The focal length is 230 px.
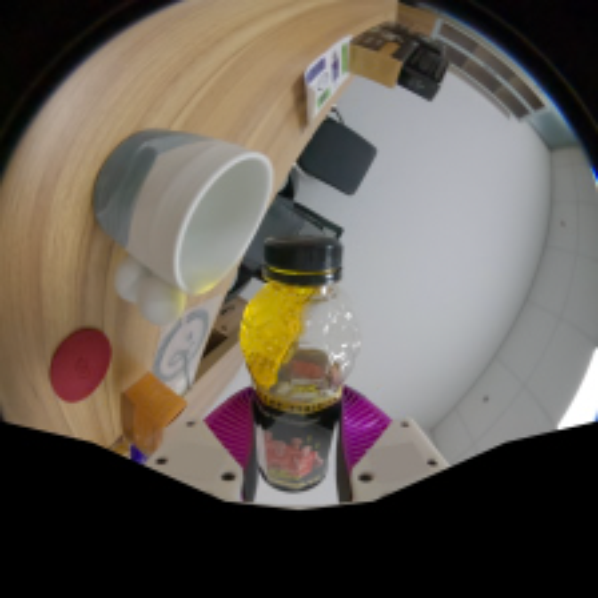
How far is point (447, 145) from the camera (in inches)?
45.12

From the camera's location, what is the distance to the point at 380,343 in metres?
1.584

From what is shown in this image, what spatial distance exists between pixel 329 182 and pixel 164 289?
1.203 m

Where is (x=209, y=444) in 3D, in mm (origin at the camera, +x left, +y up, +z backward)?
(38, -62, -78)

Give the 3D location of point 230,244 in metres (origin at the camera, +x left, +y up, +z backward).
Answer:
(0.049, 0.038, -0.158)

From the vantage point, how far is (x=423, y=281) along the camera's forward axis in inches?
56.59

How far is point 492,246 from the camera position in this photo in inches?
50.31

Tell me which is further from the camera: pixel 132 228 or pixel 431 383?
pixel 431 383

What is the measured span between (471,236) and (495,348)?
1.044m

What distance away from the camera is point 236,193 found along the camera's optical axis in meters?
0.143

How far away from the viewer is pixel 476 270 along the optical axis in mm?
1352

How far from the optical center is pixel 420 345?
5.093 feet

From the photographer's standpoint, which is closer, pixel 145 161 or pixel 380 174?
pixel 145 161

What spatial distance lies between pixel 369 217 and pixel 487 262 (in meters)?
1.007

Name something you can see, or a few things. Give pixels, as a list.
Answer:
- clear bottle [300,343]
- wooden tabletop [68,121]

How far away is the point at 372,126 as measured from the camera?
121.3cm

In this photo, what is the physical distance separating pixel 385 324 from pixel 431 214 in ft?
2.709

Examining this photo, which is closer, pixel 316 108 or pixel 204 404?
pixel 316 108
